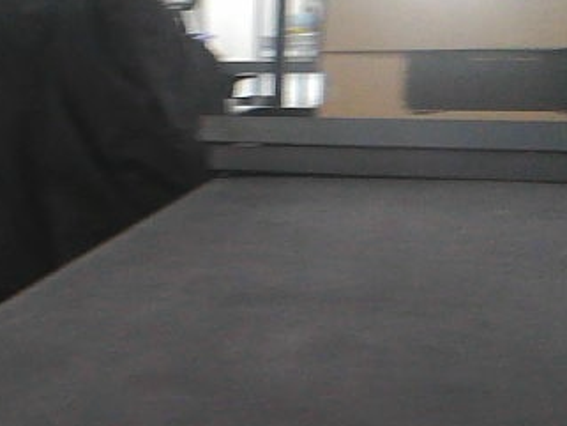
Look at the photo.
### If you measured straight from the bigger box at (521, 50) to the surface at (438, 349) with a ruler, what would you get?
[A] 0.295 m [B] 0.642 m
B

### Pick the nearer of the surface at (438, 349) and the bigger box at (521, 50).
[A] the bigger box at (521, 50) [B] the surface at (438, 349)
B

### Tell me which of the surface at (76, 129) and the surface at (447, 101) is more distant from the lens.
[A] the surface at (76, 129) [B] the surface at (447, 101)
A

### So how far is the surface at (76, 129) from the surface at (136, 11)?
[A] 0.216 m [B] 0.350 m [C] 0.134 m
A

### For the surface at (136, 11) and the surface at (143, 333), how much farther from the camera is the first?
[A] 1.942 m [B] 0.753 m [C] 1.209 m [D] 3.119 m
B

